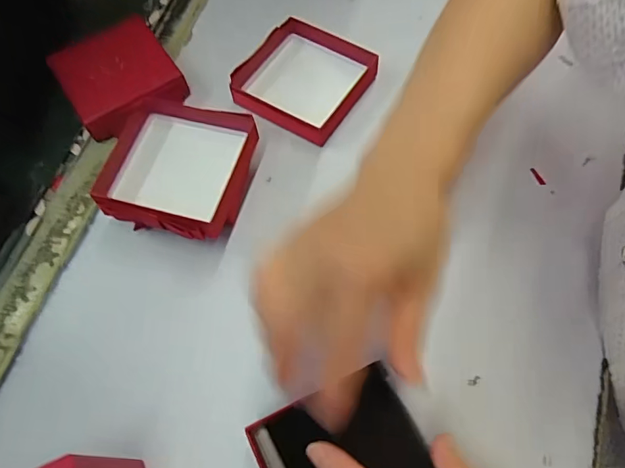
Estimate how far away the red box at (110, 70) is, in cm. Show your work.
Edge pixels: (71, 104), (167, 52)
Physical span ≈ 9.4 cm
Span in the image = sqrt((167 - 71)^2 + (104 - 52)^2) = 109 px
Focal length ≈ 450 px
Distance from the camera = focal length * physical span / span in the image = 450 * 9.4 / 109 = 38.8 cm
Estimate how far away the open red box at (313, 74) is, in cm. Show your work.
Edge pixels: (250, 55), (354, 106)
Physical span ≈ 9.8 cm
Span in the image = sqrt((354 - 250)^2 + (106 - 55)^2) = 116 px
Distance from the camera = focal length * physical span / span in the image = 450 * 9.8 / 116 = 38.0 cm
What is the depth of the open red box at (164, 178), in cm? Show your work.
Edge pixels: (108, 157), (249, 184)
Physical span ≈ 10.9 cm
Span in the image = sqrt((249 - 108)^2 + (184 - 157)^2) = 144 px
Distance from the camera = focal length * physical span / span in the image = 450 * 10.9 / 144 = 34.1 cm
